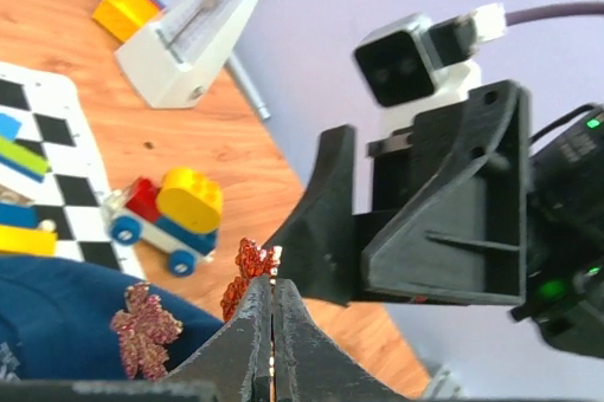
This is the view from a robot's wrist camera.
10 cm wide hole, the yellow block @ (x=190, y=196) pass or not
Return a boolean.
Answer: true
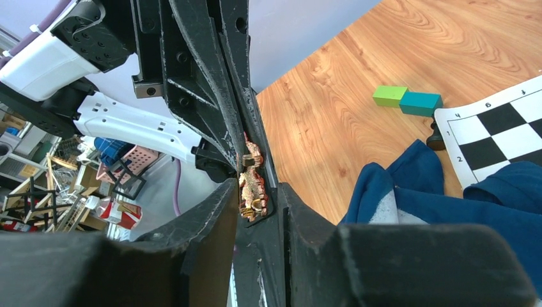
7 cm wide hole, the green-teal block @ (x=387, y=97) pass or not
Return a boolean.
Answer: true
